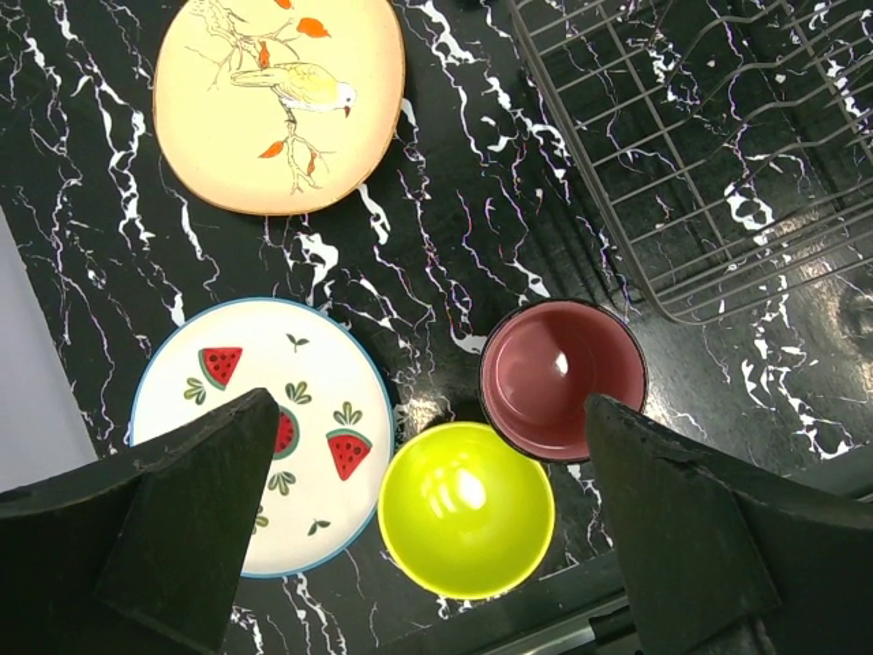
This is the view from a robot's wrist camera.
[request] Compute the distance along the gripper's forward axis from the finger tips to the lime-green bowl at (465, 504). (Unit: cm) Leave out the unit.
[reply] 6.8
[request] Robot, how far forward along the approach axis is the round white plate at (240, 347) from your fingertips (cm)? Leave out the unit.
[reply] 17.3
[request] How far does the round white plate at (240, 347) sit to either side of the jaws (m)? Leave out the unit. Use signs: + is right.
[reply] -0.151
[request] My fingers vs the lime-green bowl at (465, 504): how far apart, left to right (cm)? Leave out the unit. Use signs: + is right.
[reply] +2.1
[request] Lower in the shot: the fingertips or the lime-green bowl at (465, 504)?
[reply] the lime-green bowl at (465, 504)
